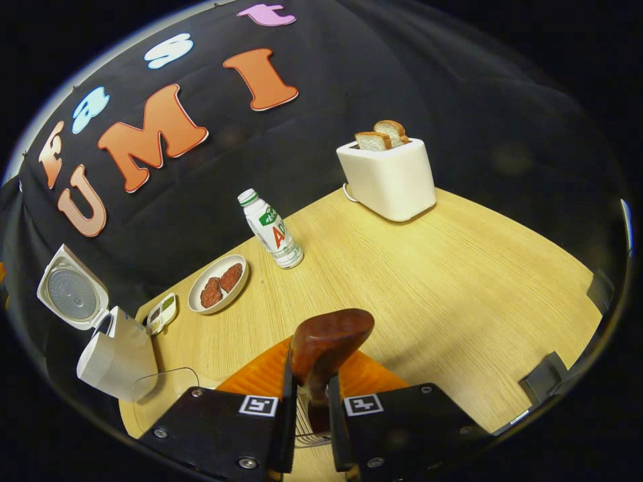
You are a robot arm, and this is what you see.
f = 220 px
From the viewpoint of this photo, the spot at pixel (169, 262) is 66.4 centimetres away.
Along the camera's viewing axis, the table at (447, 281) is 27.7 centimetres out.
Of the two, the spot at pixel (373, 150) and the wooden spoon at (328, 341), the farther is the spot at pixel (373, 150).
Going straight from the wooden spoon at (328, 341) to the table at (447, 281) covers 27.6 centimetres.
The distance between the lens and the spot at pixel (260, 348) is 30.9 centimetres.
From the viewpoint of this photo, the spot at pixel (221, 357) is 31.7 centimetres away.
